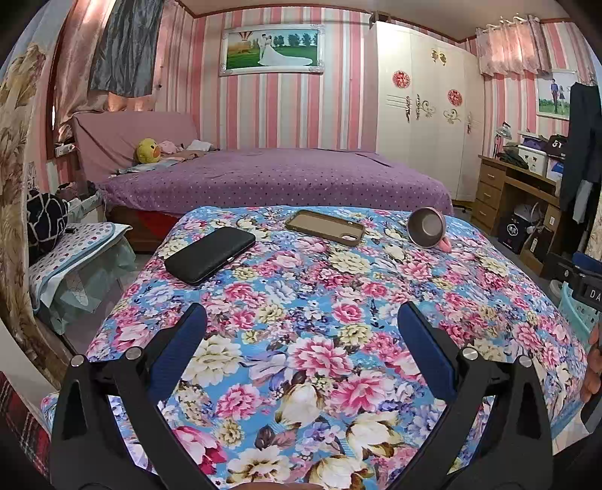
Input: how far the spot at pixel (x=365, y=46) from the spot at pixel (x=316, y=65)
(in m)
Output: 0.704
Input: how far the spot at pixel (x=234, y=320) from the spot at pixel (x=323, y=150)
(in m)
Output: 2.365
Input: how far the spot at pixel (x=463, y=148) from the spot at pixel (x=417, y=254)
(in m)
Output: 2.758
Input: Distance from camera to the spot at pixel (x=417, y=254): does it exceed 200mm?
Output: Yes
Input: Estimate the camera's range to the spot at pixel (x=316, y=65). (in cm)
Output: 228.3
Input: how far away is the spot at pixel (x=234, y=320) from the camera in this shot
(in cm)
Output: 24.1
